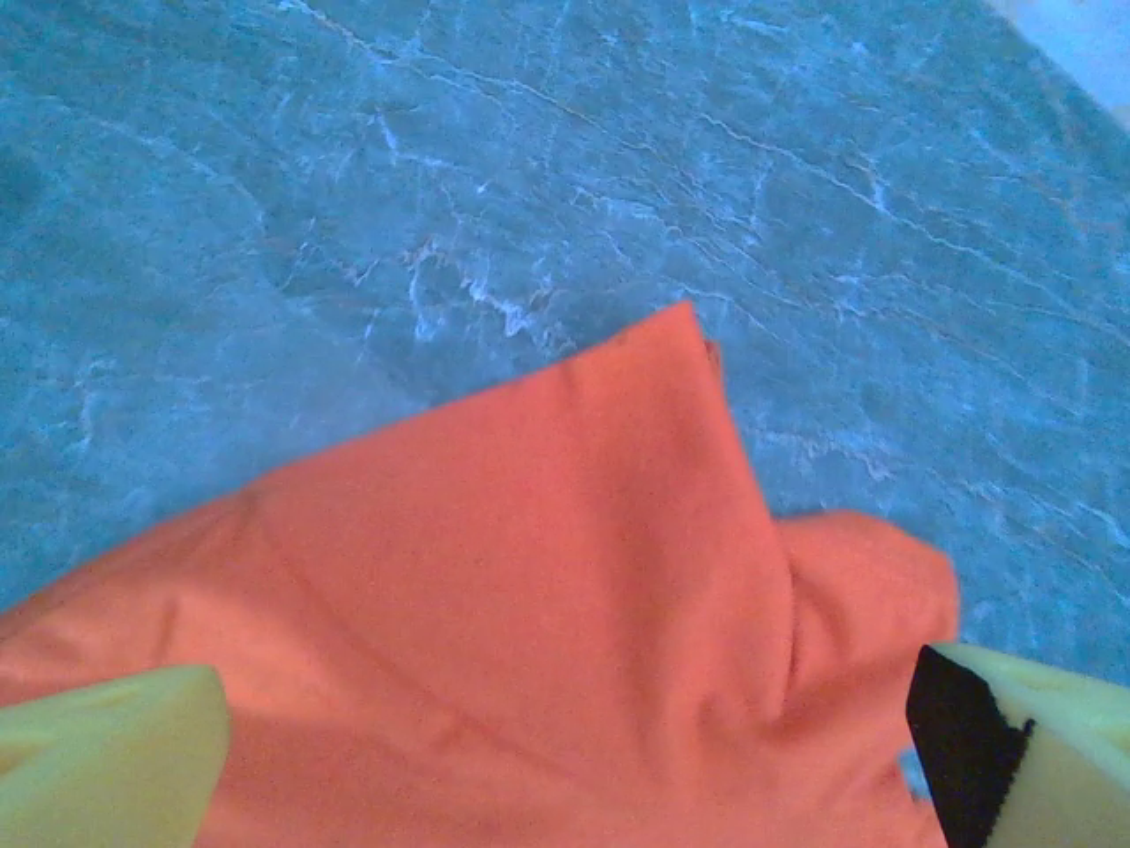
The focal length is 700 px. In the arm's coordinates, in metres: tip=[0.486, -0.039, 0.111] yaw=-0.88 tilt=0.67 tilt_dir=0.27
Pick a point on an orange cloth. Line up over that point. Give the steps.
Orange cloth: pixel (523, 617)
Spot straight below the gripper: (459, 609)
Error right in the picture ≈ 0.017 m
Error up in the picture ≈ -0.003 m
Picture right, in the arm's axes = (cos(yaw), sin(yaw)) = (cos(-0.88), sin(-0.88)) = (0.637, -0.771)
Picture up, in the arm's axes = (-sin(yaw), cos(yaw)) = (0.771, 0.637)
Move = error right × picture right + error up × picture up = 0.017 × (0.637, -0.771) + (-0.003) × (0.771, 0.637) = (0.009, -0.015) m
New position = tip + move = (0.486, -0.039) + (0.009, -0.015) = (0.495, -0.054) m
Distance to move = √(0.009² + (-0.015)²) = 0.017 m
Lined up to begin with (within 0.02 m)? 0.017 < 0.02, so yes
